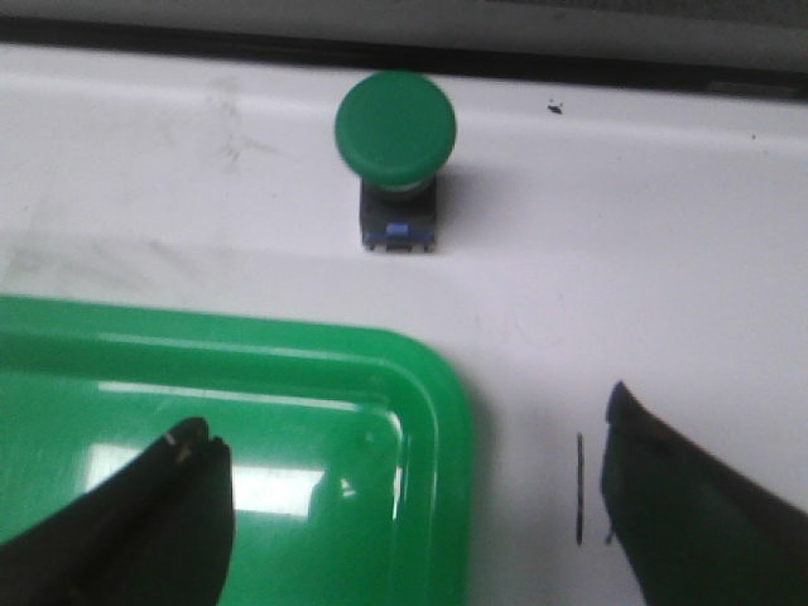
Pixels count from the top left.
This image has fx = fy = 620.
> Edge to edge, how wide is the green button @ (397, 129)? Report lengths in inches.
1.5
